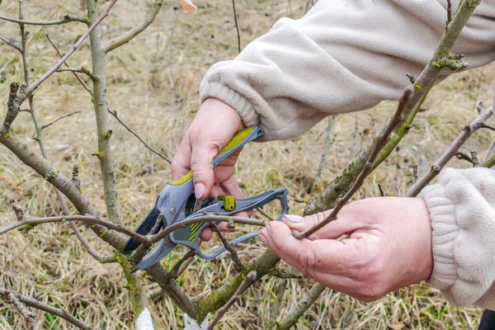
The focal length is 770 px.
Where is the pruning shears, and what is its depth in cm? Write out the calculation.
Pixel: (191, 207)
Endpoints: (124, 252), (262, 133)
Apparent size = √((262 − 124)² + (252 − 133)²) = 182 px
Physical size ≈ 21.2 cm
Depth = focal length × physical size / apparent size = 770 × 21.2 / 182 = 89.7 cm
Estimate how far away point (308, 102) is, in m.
0.955
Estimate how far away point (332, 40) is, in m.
0.944
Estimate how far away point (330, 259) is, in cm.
72.5
